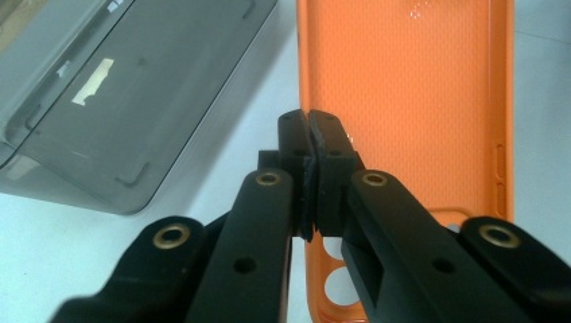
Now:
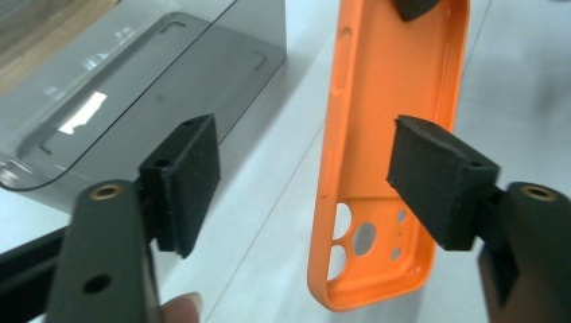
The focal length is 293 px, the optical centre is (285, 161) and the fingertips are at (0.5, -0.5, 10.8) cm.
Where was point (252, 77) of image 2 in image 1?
[240, 27]
